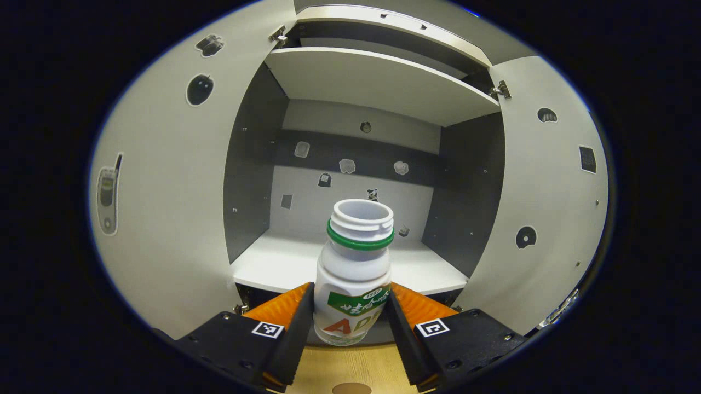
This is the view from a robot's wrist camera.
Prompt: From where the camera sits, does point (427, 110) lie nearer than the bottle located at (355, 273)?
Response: No.

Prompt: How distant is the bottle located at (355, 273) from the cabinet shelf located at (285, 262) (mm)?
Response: Around 276 mm.

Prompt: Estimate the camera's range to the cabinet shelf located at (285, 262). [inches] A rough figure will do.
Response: Around 12 in.

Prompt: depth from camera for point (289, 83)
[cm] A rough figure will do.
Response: Around 32 cm.

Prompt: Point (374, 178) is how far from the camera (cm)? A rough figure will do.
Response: Around 49 cm.

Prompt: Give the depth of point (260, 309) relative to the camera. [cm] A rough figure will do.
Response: Around 8 cm.

